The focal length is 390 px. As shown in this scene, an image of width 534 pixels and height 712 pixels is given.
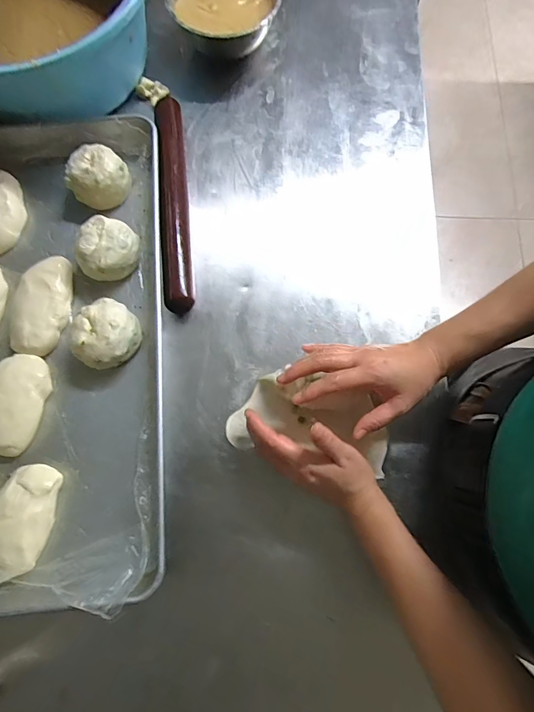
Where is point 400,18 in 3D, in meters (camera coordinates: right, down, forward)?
(0.221, -0.559, 0.646)

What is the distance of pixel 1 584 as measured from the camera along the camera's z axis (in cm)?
42.1

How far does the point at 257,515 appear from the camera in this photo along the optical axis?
452 millimetres

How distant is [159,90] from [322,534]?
680mm

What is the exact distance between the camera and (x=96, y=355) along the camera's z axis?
1.505 ft

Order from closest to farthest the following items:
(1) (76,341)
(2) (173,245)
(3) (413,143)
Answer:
(1) (76,341)
(2) (173,245)
(3) (413,143)

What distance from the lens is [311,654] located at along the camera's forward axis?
42.1 centimetres

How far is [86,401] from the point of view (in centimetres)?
48.7

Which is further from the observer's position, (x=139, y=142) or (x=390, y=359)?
(x=139, y=142)

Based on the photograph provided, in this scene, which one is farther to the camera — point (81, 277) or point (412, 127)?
point (412, 127)

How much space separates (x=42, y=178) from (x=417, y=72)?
59.9 centimetres

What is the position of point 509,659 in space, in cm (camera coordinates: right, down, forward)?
(18.9, 23.7, 30.4)

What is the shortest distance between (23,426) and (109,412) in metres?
0.10

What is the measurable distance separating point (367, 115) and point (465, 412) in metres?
0.47

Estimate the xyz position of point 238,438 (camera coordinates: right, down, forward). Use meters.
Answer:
(-0.035, 0.100, 0.472)

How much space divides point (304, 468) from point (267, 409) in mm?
102

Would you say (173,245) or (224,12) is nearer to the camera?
(173,245)

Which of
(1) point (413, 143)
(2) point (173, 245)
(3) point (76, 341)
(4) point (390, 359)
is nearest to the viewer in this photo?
(4) point (390, 359)

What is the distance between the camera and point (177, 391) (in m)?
0.48

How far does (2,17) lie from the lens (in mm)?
632

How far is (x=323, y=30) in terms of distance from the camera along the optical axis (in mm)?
654

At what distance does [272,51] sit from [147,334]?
1.684ft

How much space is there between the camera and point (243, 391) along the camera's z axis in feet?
1.59
